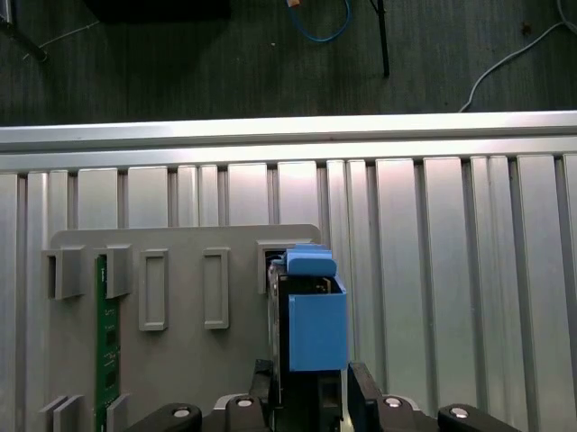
* **pixel (x=534, y=28) z distance from camera:** 1194 mm
* **pixel (x=14, y=358) camera distance:** 269 mm
* **pixel (x=53, y=250) depth:** 248 mm
